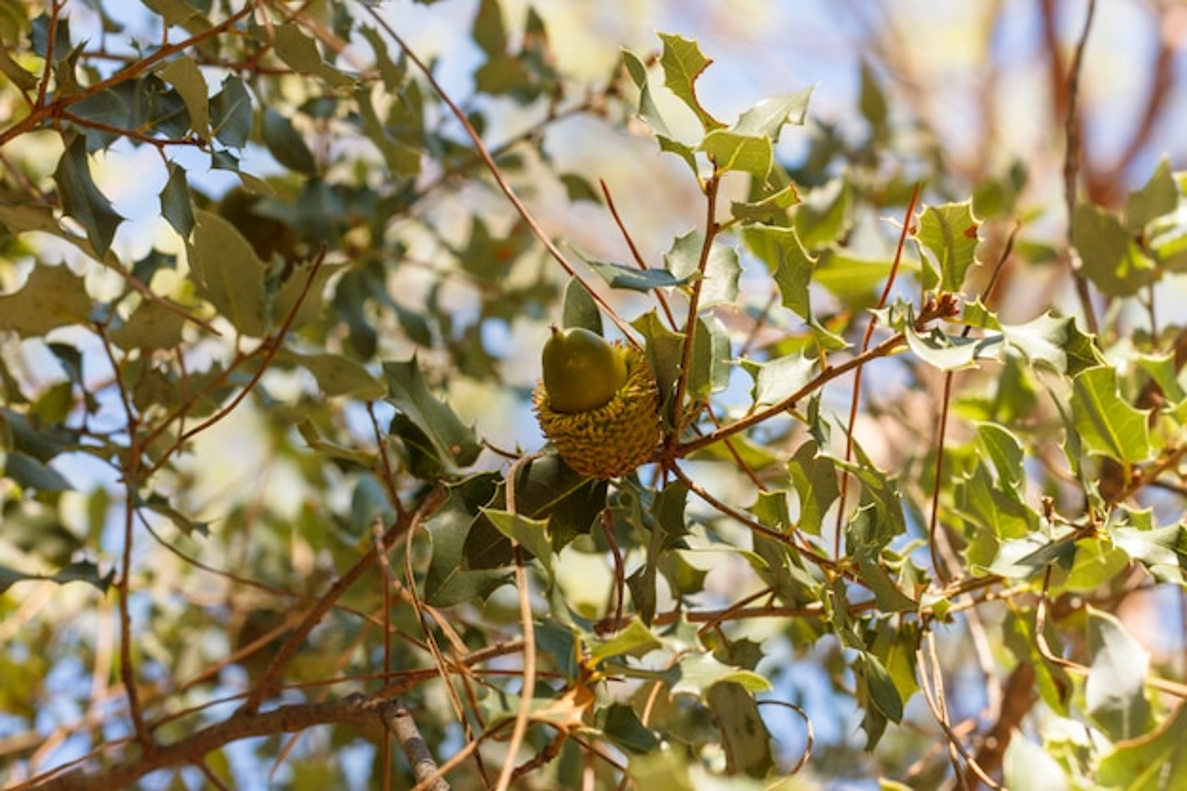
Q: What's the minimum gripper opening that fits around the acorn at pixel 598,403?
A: A gripper closing on the acorn at pixel 598,403 needs an opening of about 2.4 centimeters.
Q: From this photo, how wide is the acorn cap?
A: The acorn cap is approximately 2.5 centimeters in width.
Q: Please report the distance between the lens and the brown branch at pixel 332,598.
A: Looking through the camera, the brown branch at pixel 332,598 is about 44.0 centimeters away.
